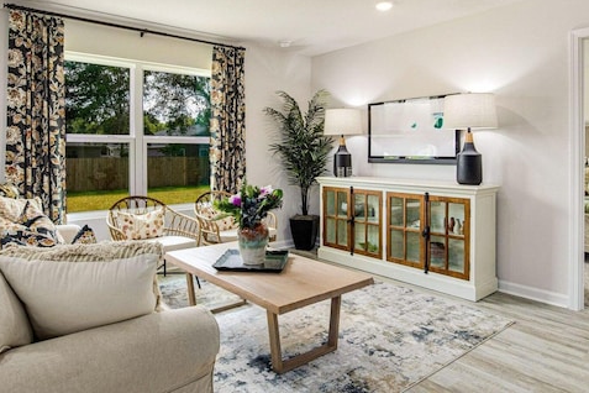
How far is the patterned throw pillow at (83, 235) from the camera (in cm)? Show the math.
Endpoints: (71, 240), (96, 240)
True size ≈ 13.7 cm
Size in pixels = 96 − 71 = 25 px
Focal length ≈ 440 px
Distance = focal length × true size / size in pixels = 440 × 13.7 / 25 = 241.1 cm
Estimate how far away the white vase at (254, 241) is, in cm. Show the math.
Endpoints: (257, 225), (256, 265)
True size ≈ 25.6 cm
Size in pixels = √((257 − 256)² + (265 − 225)²) = 40 px
Distance = focal length × true size / size in pixels = 440 × 25.6 / 40 = 281.6 cm
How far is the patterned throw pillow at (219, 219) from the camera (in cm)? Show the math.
Endpoints: (199, 209), (235, 229)
True size ≈ 41.8 cm
Size in pixels = √((235 − 199)² + (229 − 209)²) = 41 px
Distance = focal length × true size / size in pixels = 440 × 41.8 / 41 = 448.6 cm
